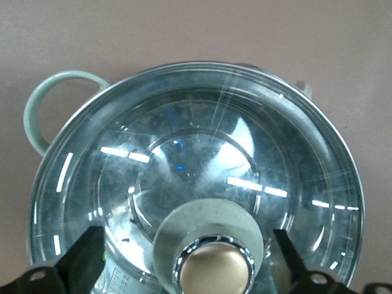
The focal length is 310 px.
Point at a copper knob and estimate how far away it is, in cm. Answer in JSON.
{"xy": [214, 274], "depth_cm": 16.1}
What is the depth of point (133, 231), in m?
0.29
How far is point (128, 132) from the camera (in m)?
0.25
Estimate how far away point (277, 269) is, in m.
0.14
